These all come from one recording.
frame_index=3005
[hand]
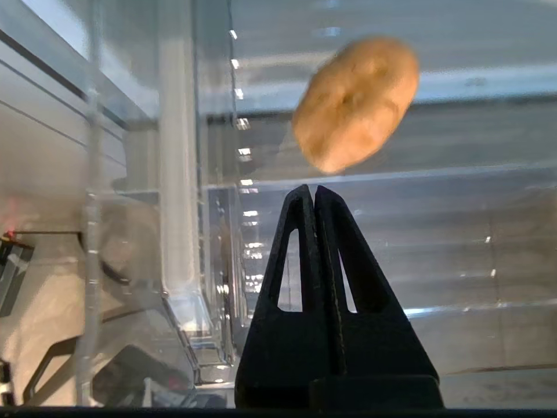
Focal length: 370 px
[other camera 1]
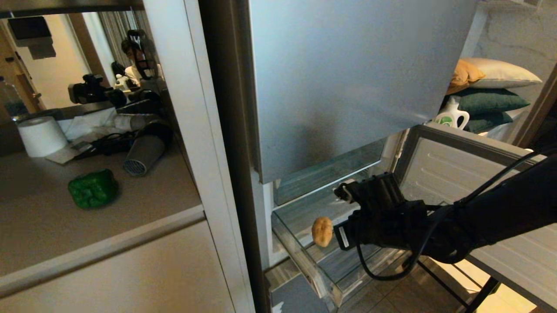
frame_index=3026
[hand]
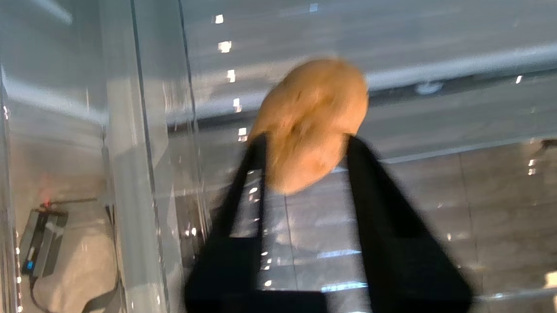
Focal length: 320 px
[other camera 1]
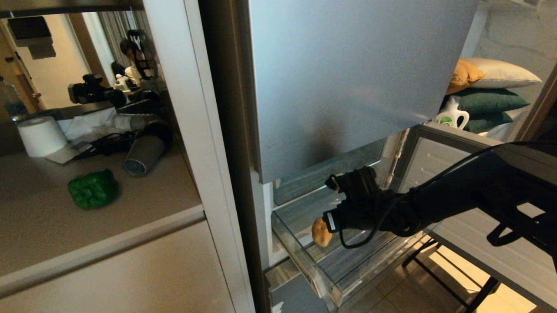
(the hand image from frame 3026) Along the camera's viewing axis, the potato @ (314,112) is 184 mm out.
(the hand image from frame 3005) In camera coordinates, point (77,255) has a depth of 1181 mm.
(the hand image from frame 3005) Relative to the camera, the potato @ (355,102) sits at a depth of 228 mm.
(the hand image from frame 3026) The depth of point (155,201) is 202 mm.
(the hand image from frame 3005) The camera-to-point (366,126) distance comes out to 227 mm.
